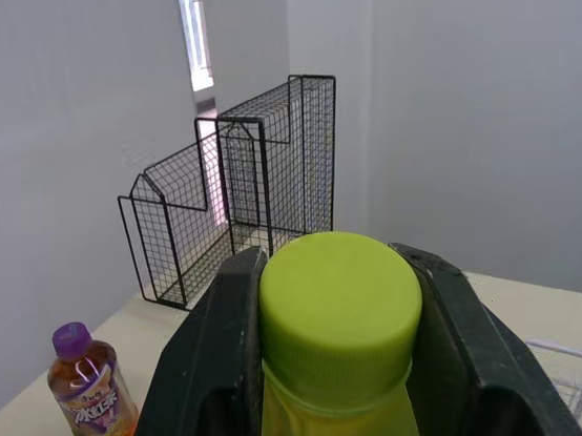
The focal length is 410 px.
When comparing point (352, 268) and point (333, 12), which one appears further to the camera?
point (333, 12)

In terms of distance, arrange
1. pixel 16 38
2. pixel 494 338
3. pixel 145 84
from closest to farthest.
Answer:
pixel 494 338 < pixel 16 38 < pixel 145 84

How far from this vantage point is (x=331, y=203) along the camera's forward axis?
0.788 m

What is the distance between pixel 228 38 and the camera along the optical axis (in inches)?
32.45

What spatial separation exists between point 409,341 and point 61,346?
1.249 ft

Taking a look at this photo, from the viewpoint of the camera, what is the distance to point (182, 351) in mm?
63

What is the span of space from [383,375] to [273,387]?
2.2cm

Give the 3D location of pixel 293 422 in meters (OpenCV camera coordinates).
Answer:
(0.001, 0.041, 0.082)

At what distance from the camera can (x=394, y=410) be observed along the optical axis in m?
0.081

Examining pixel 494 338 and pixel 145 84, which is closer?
pixel 494 338

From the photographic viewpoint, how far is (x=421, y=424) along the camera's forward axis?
0.244 ft

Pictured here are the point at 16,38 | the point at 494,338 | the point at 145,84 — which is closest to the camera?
the point at 494,338

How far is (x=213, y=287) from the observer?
2.95 inches

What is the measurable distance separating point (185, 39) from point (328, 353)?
2.868 feet

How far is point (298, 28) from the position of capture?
0.817 m

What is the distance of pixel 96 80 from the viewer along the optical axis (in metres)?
0.670

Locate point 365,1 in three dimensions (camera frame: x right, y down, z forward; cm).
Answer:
(17.7, -51.8, 98.5)

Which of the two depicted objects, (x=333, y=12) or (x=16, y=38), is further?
(x=333, y=12)

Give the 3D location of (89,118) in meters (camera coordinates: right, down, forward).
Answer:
(-0.334, -0.166, 0.684)

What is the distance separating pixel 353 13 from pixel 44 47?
0.662 m

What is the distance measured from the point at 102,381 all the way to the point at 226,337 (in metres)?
0.382

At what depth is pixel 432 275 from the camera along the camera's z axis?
0.077 m
